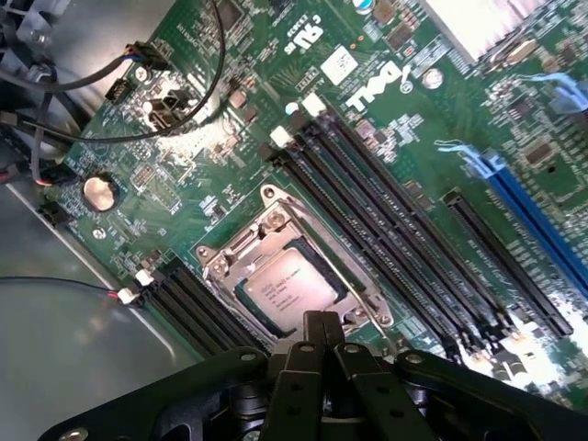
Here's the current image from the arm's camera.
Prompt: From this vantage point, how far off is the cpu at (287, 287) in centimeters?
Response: Depth: 20.0 centimetres.

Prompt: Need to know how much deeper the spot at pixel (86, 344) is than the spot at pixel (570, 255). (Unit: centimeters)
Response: Something like 3.6 centimetres.

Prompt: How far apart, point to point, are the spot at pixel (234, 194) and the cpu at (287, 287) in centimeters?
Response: 5.9 centimetres

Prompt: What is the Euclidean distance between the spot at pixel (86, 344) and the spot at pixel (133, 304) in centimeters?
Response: Straight line: 3.4 centimetres.

